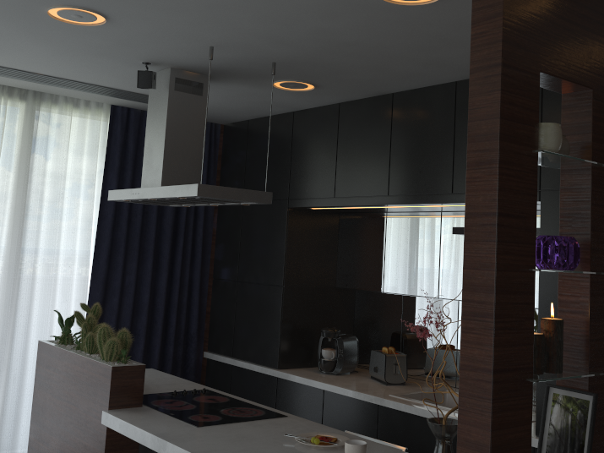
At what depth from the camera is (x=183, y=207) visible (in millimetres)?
5806

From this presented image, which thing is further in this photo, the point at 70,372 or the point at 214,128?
the point at 214,128

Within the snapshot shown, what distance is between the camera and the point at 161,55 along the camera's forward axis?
3.92 meters

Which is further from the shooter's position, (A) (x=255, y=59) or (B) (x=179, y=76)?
(B) (x=179, y=76)

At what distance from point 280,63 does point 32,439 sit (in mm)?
2564

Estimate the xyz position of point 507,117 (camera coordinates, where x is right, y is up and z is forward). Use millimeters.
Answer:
(550, 292, 1965)

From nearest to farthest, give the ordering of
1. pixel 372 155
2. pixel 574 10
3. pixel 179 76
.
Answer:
pixel 574 10
pixel 179 76
pixel 372 155

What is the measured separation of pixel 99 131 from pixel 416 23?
303 cm

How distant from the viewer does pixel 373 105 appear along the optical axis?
181 inches

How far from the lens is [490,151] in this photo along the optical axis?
196 cm

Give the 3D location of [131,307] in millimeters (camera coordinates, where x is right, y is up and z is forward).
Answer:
(-1242, -583, 5556)

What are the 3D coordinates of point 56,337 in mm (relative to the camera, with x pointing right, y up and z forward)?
(-1384, -621, 4324)

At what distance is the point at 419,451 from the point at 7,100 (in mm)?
3447

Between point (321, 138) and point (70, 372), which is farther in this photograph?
point (321, 138)

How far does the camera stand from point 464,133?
4.00 m

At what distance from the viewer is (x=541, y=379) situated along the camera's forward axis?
2.00 meters

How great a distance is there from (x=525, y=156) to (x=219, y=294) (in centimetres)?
409

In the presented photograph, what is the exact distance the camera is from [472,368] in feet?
6.47

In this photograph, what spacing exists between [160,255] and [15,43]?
2235 mm

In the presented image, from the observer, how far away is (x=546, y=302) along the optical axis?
7.07ft

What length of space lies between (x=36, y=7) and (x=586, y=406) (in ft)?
8.81

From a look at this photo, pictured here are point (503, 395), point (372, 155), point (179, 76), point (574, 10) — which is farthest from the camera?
point (372, 155)

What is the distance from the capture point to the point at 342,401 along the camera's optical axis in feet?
15.2
